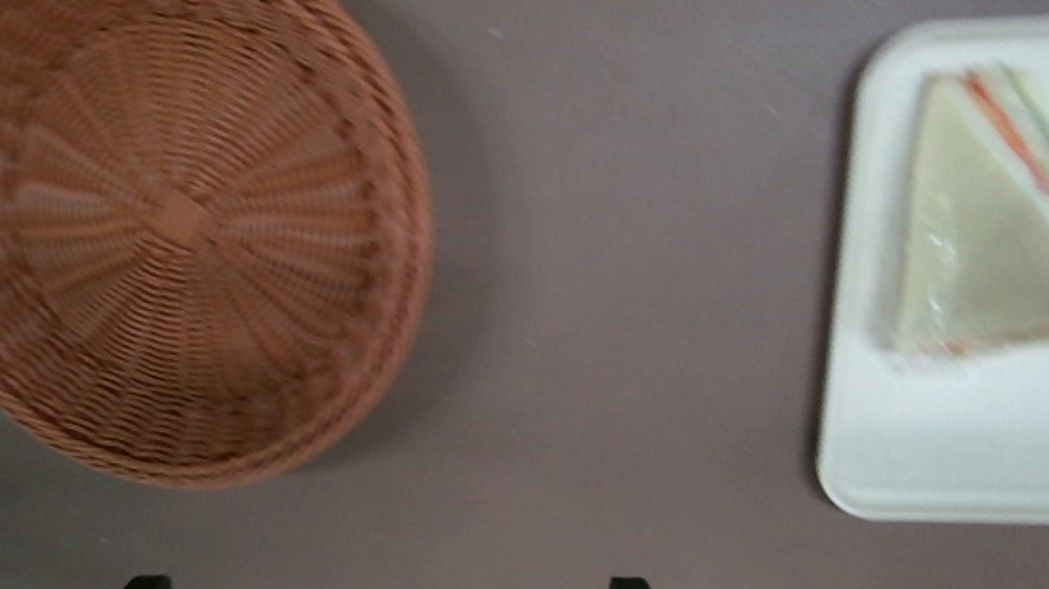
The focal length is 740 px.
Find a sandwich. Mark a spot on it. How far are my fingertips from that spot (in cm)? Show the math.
Where the fingertips would meet: at (396, 587), depth ≈ 16.3 cm
Sandwich: at (971, 227), depth ≈ 38.8 cm
Ahead = object depth - fingertip depth = 38.8 - 16.3 = 22.5 cm
Right of the fingertips ≈ 28.7 cm
Down from the fingertips ≈ -11.8 cm
Straight-line distance = √(ahead² + right² + down²) = √(22.5² + 28.7² + (-11.8)²) = 38.3 cm
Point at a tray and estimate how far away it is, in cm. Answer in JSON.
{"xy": [933, 458], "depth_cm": 42.3}
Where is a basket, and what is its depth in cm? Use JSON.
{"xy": [163, 199], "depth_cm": 42.2}
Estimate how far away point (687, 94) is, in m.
0.39
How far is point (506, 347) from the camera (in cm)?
43.7
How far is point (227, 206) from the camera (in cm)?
41.9
